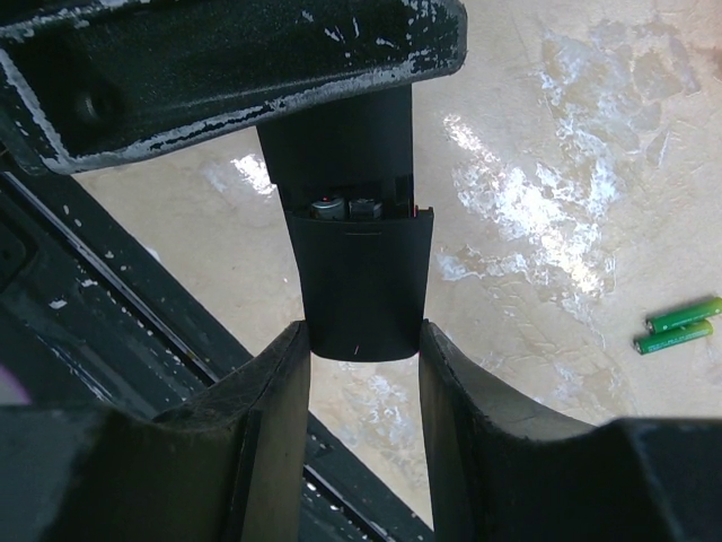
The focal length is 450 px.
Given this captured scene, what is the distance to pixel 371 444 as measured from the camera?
31.4cm

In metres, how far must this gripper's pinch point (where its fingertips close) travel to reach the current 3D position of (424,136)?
0.155

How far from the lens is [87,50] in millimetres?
79

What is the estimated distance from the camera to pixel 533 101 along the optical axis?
0.829 ft

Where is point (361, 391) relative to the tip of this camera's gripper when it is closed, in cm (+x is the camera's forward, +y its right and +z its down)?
(15.5, -0.4, 6.0)

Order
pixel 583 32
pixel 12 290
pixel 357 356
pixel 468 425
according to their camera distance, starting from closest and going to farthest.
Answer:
1. pixel 468 425
2. pixel 357 356
3. pixel 583 32
4. pixel 12 290

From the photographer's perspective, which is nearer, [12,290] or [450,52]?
[450,52]

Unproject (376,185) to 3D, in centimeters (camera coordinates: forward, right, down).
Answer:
(11.6, 0.2, -2.4)

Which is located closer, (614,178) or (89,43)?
(89,43)

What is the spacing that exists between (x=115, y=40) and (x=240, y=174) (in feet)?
0.657

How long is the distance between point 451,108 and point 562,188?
8.1 cm

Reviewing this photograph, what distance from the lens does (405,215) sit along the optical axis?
12.2 centimetres

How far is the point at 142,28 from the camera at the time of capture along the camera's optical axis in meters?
0.079

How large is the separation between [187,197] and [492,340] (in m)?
0.216

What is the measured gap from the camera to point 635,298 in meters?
0.275

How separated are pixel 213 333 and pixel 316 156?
0.228m

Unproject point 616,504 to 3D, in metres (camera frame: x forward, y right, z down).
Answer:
(0.034, 0.019, 0.017)

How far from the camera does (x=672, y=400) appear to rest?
28.9 cm

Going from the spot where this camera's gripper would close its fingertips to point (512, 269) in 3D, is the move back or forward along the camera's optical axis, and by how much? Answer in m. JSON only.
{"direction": "forward", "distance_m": 0.127}

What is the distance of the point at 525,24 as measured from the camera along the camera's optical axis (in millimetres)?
244

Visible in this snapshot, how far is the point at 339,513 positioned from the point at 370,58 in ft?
1.073

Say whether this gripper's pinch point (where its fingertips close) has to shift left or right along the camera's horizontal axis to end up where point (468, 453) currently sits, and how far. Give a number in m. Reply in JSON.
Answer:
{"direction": "right", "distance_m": 0.016}

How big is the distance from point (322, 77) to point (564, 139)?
0.213m

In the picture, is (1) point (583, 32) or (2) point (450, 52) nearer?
(2) point (450, 52)

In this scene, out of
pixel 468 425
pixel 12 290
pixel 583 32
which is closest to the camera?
pixel 468 425

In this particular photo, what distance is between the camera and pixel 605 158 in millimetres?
257

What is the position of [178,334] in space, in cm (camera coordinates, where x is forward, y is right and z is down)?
(30.7, -13.3, 3.9)
